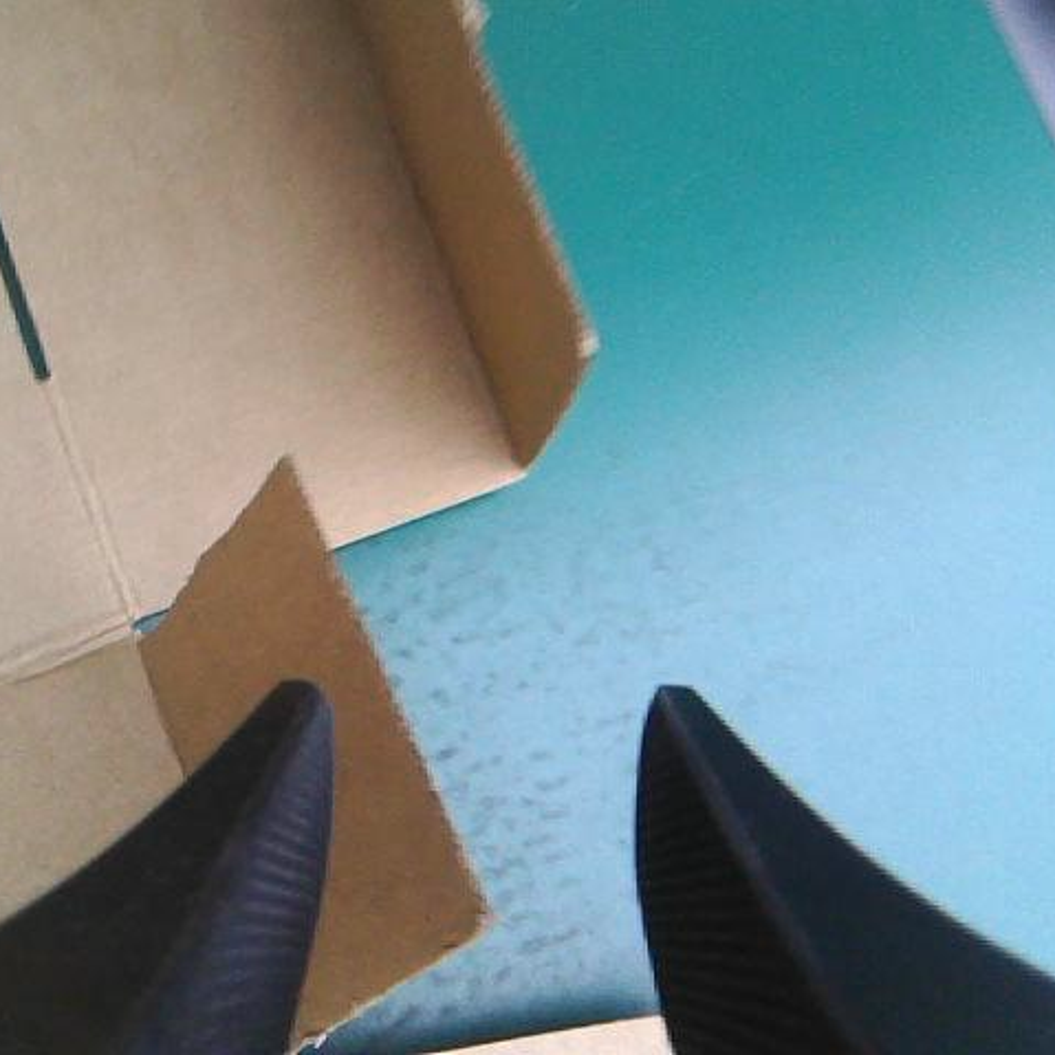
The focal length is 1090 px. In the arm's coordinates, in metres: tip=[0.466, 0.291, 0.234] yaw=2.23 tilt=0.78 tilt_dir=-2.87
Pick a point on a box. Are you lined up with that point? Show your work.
Box: at (247, 219)
Going straight down, the gripper lands at: (368, 785)
Gap right in the picture ≈ -0.016 m
Gap up in the picture ≈ 0.145 m
Picture right, in the arm's axes = (cos(yaw), sin(yaw)) = (cos(2.23), sin(2.23)) = (-0.612, 0.790)
Picture up, in the arm's axes = (-sin(yaw), cos(yaw)) = (-0.790, -0.612)
Move = gap right · picture right + gap up · picture up = -0.016 · (-0.612, 0.790) + 0.145 · (-0.790, -0.612) = (-0.105, -0.101) m
New position = tip + move = (0.466, 0.291) + (-0.105, -0.101) = (0.361, 0.190) m
Distance to move = √((-0.105)² + (-0.101)²) = 0.146 m
Lined up (within 0.02 m)? 0.146 ≥ 0.02, so no
